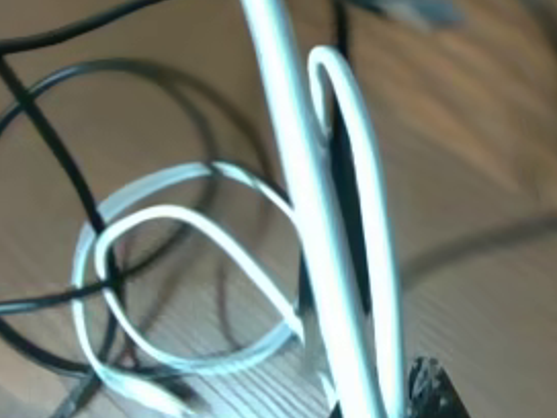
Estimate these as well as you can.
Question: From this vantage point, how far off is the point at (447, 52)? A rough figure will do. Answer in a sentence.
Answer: Its depth is about 27cm.

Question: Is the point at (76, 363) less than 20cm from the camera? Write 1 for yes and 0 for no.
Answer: 0

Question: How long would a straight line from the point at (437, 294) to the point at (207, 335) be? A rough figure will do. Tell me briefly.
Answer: Approximately 10cm.

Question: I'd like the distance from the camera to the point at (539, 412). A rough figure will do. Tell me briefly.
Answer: Approximately 23cm.

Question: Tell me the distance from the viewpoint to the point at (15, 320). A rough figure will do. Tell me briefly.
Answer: Depth: 32cm.

